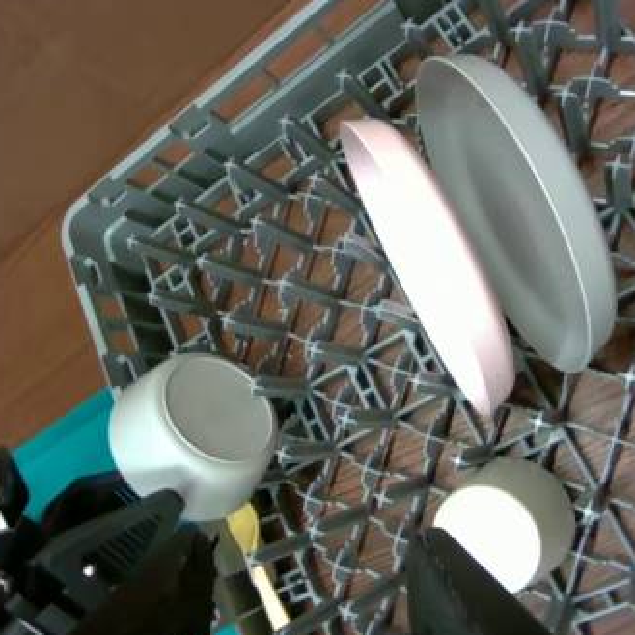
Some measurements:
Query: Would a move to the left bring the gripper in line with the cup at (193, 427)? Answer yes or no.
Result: Yes.
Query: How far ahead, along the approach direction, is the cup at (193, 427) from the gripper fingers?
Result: 263 millimeters.
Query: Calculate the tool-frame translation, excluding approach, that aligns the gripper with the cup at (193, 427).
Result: Left 73 millimeters, then down 151 millimeters.
